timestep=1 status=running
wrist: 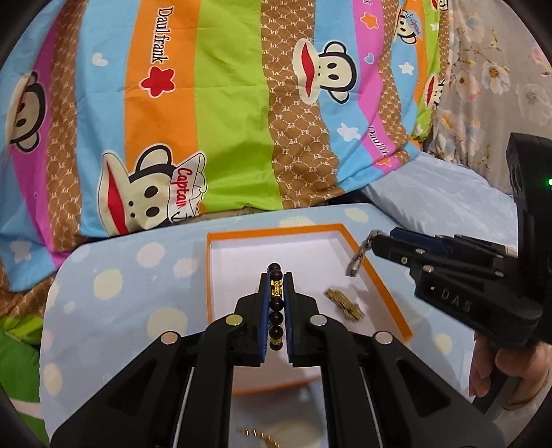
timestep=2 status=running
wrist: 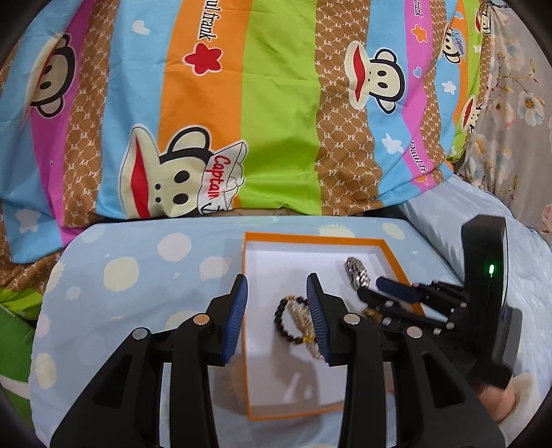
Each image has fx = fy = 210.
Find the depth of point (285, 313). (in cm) approximately 21.0cm
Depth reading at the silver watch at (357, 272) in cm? approximately 25.2cm
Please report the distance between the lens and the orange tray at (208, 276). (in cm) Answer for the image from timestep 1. approximately 23.6cm
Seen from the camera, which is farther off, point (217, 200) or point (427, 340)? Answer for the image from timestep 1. point (217, 200)
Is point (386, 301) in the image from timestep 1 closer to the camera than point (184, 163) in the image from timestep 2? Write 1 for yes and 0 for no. 1
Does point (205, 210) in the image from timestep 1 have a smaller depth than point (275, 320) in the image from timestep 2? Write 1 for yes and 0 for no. 0
